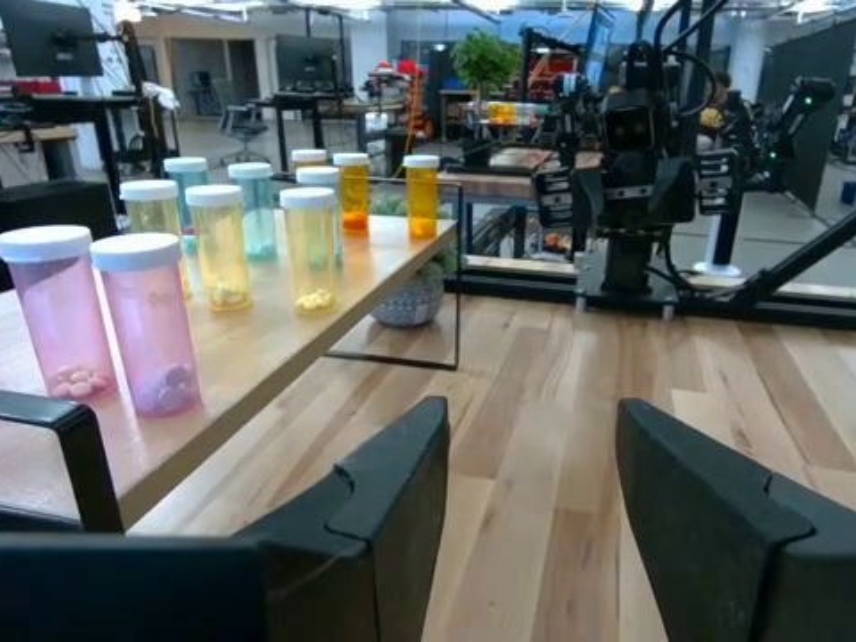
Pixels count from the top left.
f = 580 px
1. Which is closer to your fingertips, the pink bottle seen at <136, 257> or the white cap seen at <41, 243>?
the pink bottle
